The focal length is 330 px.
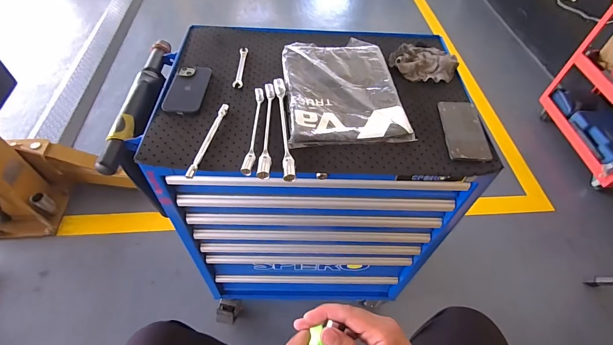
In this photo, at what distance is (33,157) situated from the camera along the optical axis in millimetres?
1551

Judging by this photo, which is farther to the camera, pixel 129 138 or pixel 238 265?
pixel 238 265

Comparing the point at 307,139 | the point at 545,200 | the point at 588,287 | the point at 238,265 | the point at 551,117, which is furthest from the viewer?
the point at 551,117

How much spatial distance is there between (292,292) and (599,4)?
8.394 feet

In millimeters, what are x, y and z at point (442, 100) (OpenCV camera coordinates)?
(302, -158, 725)

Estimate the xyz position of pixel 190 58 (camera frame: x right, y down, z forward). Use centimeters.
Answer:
(-27.5, -27.1, 77.8)

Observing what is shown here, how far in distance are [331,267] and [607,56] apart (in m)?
1.949

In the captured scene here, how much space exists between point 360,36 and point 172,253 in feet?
4.005

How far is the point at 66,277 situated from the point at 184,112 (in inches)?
49.37

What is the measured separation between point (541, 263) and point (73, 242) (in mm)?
2210

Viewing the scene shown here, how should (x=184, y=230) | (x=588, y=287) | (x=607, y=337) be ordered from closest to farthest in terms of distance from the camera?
(x=184, y=230) → (x=607, y=337) → (x=588, y=287)

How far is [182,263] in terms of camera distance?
4.850 ft

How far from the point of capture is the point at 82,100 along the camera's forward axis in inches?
80.20

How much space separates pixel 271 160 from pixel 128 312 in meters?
1.179

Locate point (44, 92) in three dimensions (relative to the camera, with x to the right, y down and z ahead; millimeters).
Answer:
(-1615, -493, 2021)

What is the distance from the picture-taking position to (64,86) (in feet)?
6.984

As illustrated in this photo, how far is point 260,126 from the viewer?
0.641 m

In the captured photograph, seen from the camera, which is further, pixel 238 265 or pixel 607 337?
pixel 607 337

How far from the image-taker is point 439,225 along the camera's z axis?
31.55 inches

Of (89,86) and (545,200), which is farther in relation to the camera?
(89,86)

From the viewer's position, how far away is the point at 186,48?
801 mm

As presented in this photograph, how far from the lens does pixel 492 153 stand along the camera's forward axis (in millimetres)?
615

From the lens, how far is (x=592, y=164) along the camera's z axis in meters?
1.737
